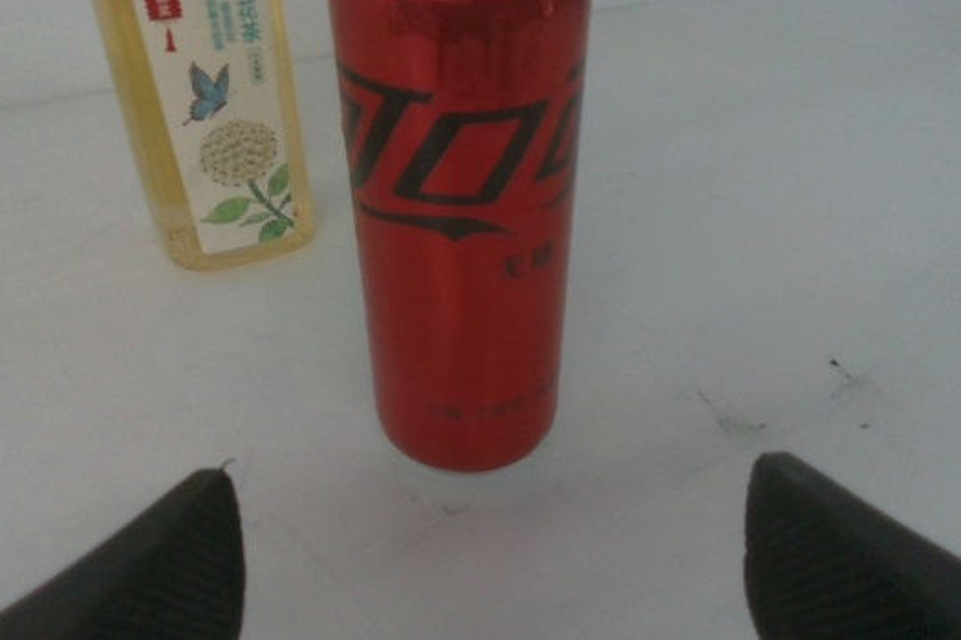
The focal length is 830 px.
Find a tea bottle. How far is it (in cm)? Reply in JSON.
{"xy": [211, 117], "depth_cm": 29.3}
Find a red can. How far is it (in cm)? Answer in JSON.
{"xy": [460, 222], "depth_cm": 18.6}
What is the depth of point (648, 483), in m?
0.240
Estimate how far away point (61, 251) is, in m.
0.343
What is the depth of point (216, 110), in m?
0.293
